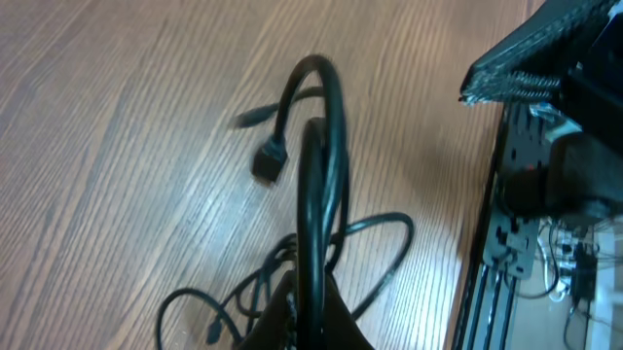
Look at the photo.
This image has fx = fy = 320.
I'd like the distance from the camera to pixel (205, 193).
about 37.1 cm
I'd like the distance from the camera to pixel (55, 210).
about 33.9 cm
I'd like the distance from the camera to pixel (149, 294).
about 33.8 cm
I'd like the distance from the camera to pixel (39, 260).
about 32.7 cm
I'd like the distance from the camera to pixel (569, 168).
about 29.4 cm
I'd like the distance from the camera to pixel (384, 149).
about 42.4 cm
